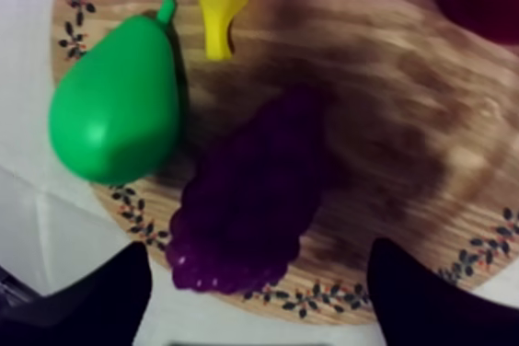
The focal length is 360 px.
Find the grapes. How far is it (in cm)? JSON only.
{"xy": [248, 198], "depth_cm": 14.5}
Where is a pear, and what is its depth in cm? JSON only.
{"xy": [115, 100], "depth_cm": 13.7}
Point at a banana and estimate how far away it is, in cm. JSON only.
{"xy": [215, 24], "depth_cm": 14.9}
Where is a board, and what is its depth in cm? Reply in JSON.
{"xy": [413, 120], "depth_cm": 16.0}
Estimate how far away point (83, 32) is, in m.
0.174
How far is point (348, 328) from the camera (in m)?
0.220
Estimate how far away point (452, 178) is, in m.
0.164
